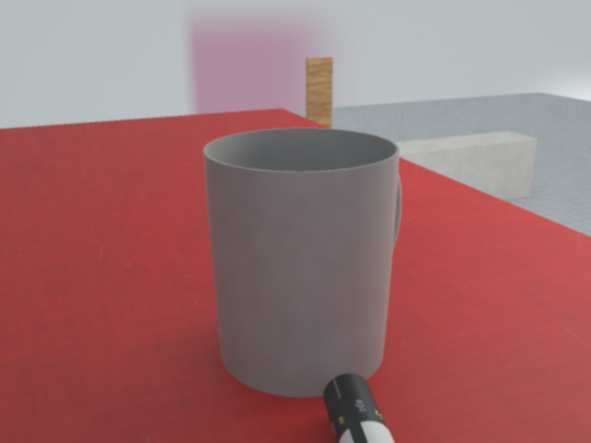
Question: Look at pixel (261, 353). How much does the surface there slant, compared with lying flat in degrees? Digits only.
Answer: 88

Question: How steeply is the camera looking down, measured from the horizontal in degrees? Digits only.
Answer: 20

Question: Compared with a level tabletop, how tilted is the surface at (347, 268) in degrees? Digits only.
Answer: 89

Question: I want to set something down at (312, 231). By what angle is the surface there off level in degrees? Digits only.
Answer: 89

